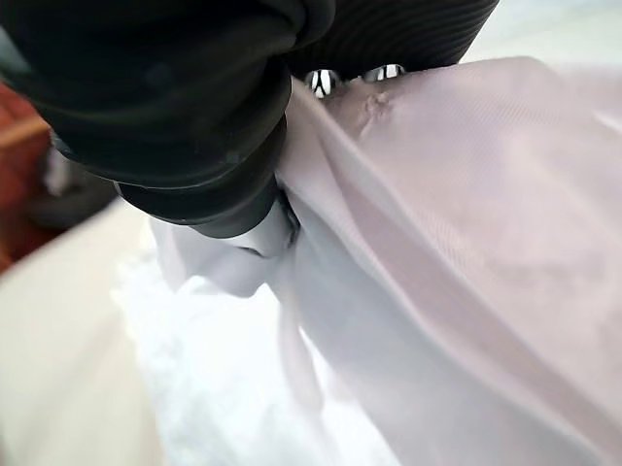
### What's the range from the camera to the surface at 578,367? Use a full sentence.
Along the camera's viewing axis, the surface at 578,367 is 0.083 m out.

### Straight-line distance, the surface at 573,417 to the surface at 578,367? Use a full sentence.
A string stretched from the surface at 573,417 to the surface at 578,367 would measure 0.013 m.

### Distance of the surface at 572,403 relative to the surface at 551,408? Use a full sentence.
The segment joining the surface at 551,408 and the surface at 572,403 has a length of 0.006 m.

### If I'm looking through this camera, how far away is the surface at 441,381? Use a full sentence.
The depth at the surface at 441,381 is 0.089 m.

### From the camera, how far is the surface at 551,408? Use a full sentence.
The depth of the surface at 551,408 is 0.080 m.

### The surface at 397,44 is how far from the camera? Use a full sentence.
Looking through the camera, the surface at 397,44 is about 0.094 m away.

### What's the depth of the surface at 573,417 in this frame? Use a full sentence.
The range from the camera to the surface at 573,417 is 0.078 m.

